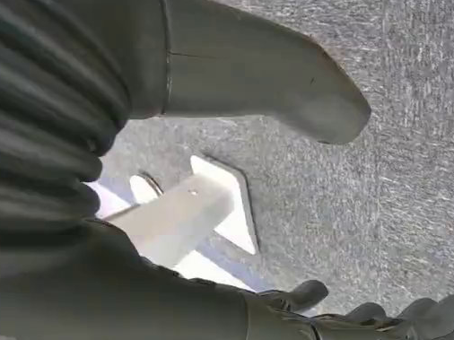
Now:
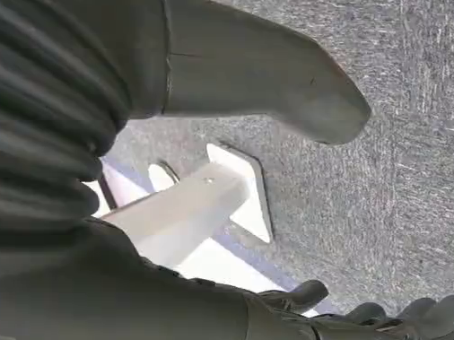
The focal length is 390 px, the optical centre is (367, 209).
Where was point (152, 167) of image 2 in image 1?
[133, 178]
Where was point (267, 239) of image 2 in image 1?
[253, 251]
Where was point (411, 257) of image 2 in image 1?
[396, 268]
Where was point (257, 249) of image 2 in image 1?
[243, 261]
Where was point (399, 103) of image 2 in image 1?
[382, 118]
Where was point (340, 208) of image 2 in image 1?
[325, 220]
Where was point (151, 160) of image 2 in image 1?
[132, 171]
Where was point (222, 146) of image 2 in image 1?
[206, 158]
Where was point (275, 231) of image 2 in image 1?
[260, 242]
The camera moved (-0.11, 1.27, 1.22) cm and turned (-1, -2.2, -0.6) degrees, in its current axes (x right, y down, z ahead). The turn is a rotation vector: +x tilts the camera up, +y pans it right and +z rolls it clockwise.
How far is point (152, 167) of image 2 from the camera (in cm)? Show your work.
Match in image 1: (133, 178)
Lens distortion: small
With the camera's turn undone = (133, 178) rotated by (1, 2.2, 0.6) degrees = (153, 170)
Disparity in y = 170 - 167 = 3 px, too small to triangulate
Depth by eye: about 169.9 cm
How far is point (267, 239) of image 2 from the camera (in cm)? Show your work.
Match in image 1: (253, 251)
Lens distortion: small
With the camera's turn undone = (253, 251) rotated by (1, 2.2, 0.6) degrees = (269, 243)
Disparity in y = 243 - 239 = 4 px, too small to triangulate
Depth by eye: about 128.4 cm
